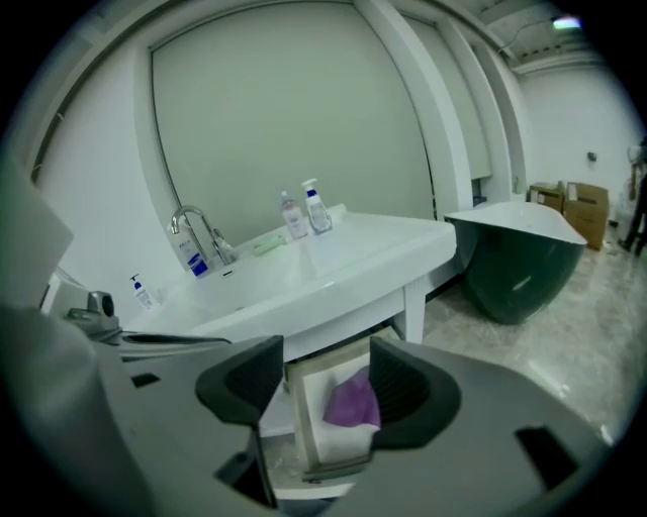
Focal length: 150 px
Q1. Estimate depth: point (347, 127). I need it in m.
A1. 0.656 meters

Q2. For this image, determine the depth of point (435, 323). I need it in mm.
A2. 799 millimeters

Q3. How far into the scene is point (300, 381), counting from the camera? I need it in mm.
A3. 300 millimeters

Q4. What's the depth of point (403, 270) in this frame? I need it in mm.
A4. 173 millimeters

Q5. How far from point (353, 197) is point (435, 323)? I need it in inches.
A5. 36.2 inches

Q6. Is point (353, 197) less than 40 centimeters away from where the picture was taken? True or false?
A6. false

